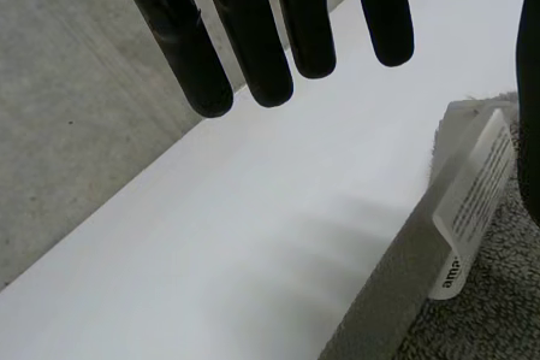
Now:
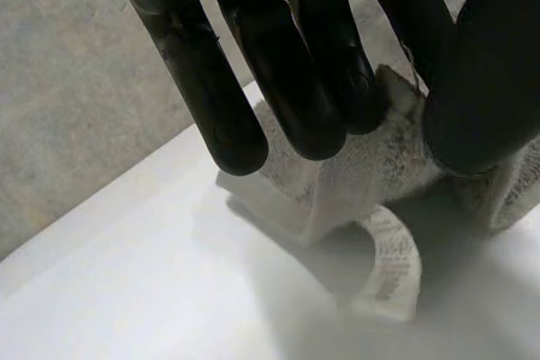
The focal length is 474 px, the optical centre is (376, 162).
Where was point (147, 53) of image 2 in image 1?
out of view
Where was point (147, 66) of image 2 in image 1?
out of view
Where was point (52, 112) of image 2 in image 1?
out of view
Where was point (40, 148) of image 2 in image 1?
out of view
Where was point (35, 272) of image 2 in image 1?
out of view
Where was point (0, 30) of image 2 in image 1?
out of view
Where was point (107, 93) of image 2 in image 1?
out of view
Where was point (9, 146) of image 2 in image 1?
out of view
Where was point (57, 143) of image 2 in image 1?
out of view
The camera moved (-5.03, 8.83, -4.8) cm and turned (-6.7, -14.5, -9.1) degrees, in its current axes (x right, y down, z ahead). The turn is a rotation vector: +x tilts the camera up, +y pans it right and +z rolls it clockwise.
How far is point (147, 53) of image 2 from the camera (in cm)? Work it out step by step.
Same point in image 1: out of view, so can't triangulate
Estimated depth ≈ 55.6 cm
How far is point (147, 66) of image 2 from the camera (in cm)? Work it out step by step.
Same point in image 1: out of view, so can't triangulate
Estimated depth ≈ 56.0 cm
